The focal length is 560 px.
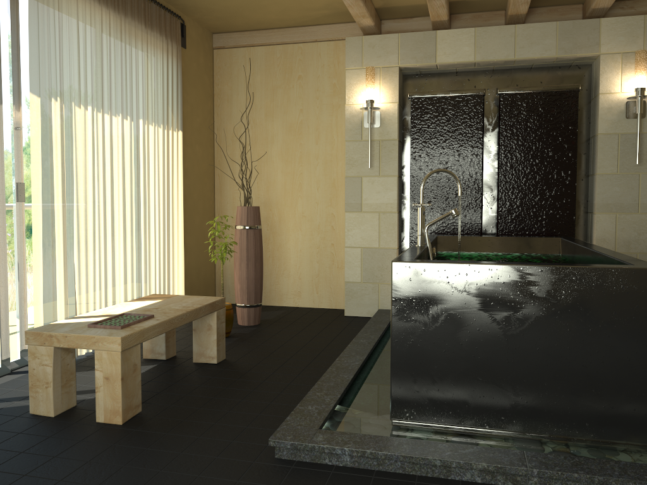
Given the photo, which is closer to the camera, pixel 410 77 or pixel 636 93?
pixel 636 93

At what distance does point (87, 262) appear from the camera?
3.66 metres

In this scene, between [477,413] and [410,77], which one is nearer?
[477,413]

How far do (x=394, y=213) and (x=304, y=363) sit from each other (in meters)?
1.78

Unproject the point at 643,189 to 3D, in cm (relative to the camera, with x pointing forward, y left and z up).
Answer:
(431, -246, 35)

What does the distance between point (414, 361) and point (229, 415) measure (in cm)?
92

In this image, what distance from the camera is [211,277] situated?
5.54m

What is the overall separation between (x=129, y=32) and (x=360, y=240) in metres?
2.45

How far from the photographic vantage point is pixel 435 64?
183 inches

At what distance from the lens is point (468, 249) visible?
165 inches

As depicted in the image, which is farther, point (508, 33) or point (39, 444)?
point (508, 33)

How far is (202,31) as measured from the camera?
5.27 metres

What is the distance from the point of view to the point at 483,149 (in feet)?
15.3

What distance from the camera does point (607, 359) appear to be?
2230mm

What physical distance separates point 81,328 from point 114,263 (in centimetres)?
130

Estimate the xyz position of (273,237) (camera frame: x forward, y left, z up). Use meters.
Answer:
(5.43, 0.49, -0.03)

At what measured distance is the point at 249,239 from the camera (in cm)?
452

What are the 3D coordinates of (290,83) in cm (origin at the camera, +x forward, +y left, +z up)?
(531, 31, 143)

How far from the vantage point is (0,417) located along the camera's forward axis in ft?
8.59

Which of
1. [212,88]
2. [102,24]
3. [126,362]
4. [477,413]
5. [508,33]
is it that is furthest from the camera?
[212,88]

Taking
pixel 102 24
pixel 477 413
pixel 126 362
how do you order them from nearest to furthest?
pixel 477 413, pixel 126 362, pixel 102 24

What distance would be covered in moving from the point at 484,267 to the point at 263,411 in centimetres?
125

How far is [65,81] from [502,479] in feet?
10.5
